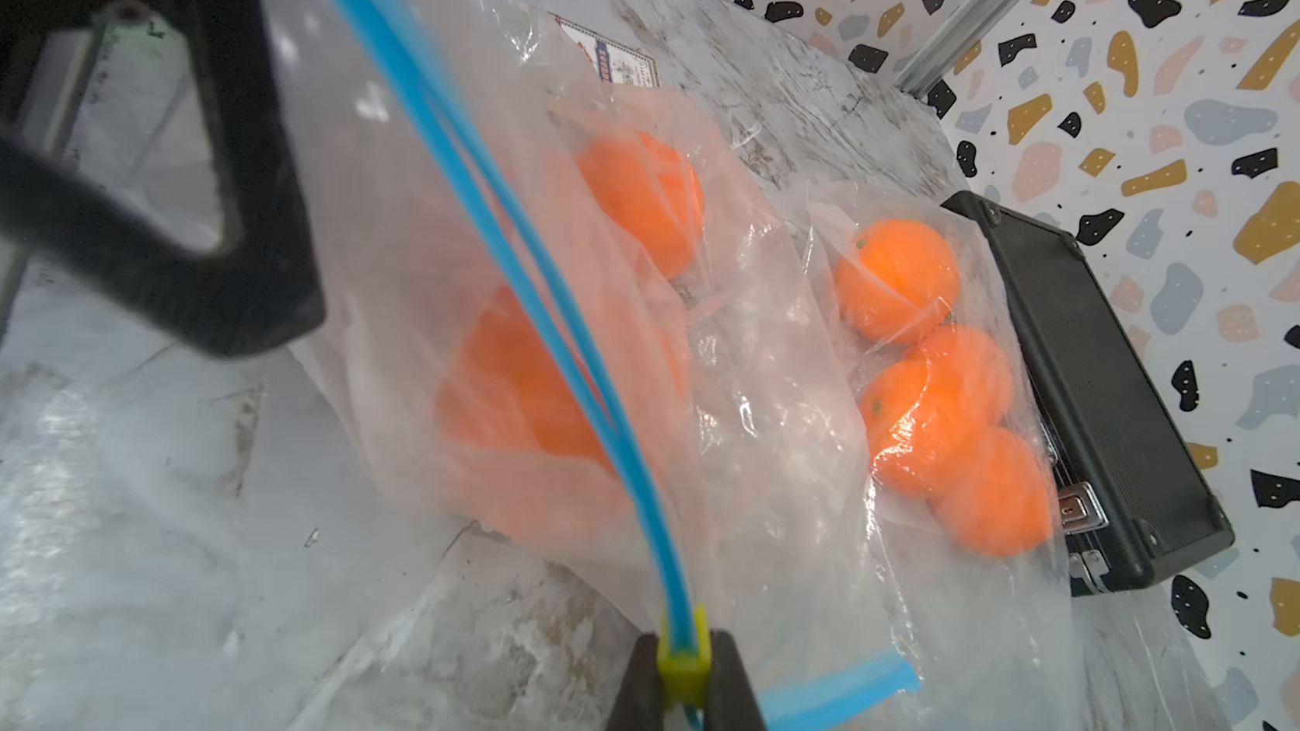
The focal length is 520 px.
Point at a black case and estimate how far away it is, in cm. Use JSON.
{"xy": [1128, 477], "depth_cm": 36.6}
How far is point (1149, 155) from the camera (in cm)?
51.3
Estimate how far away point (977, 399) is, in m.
0.28
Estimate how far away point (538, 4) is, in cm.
34.5
